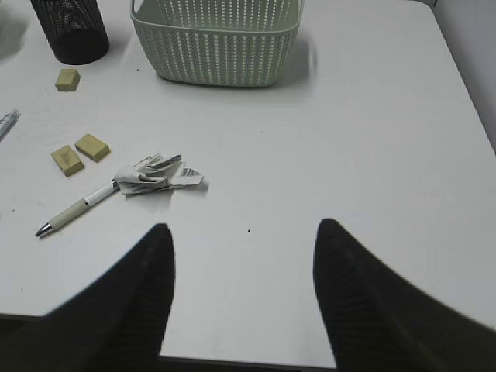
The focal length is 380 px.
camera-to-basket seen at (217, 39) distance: 440 millimeters
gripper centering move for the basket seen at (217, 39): 26 millimeters to the left, then 30 millimeters up
